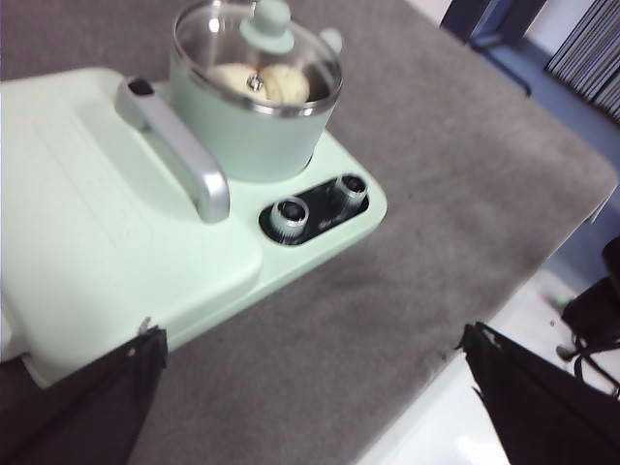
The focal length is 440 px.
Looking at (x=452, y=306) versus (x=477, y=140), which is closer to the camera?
(x=452, y=306)

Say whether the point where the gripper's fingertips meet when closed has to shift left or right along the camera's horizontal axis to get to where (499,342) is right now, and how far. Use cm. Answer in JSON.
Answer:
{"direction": "right", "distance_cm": 4.2}

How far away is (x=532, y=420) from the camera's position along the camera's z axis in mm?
91

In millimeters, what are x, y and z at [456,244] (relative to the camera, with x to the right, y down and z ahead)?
(175, 15, 553)

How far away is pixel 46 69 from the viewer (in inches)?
20.06

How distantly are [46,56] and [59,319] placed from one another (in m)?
0.400

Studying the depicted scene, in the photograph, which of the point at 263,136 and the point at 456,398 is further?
the point at 456,398

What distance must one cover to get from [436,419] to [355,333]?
104 mm

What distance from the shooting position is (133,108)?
1.163 ft

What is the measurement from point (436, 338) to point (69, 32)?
0.579 meters

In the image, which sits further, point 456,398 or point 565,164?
point 565,164

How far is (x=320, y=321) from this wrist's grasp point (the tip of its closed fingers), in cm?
30.4

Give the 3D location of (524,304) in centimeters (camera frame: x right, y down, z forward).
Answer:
(24.6, 8.5, 52.4)

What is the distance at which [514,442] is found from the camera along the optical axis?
9.8 cm

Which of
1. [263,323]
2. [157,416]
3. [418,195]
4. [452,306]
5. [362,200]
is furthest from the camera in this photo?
[418,195]

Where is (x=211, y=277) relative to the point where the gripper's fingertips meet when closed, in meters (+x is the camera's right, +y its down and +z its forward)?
(-0.077, 0.002, 0.192)

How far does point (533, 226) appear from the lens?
631mm

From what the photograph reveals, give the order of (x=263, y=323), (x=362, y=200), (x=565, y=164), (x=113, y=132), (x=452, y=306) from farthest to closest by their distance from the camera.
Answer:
(x=565, y=164) → (x=452, y=306) → (x=362, y=200) → (x=263, y=323) → (x=113, y=132)

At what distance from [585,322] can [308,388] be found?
340 mm

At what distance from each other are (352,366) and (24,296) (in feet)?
0.863

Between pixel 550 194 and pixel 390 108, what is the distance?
28.6 centimetres

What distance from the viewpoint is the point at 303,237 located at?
39.8 centimetres

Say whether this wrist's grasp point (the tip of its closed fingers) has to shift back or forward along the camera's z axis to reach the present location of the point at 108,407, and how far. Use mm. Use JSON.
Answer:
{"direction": "back", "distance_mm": 29}

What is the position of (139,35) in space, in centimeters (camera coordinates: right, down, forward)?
(-24.2, -27.1, 60.5)

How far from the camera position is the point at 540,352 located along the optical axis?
48.7 centimetres

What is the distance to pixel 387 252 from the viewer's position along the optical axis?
1.661 feet

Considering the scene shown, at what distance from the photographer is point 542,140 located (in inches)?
31.48
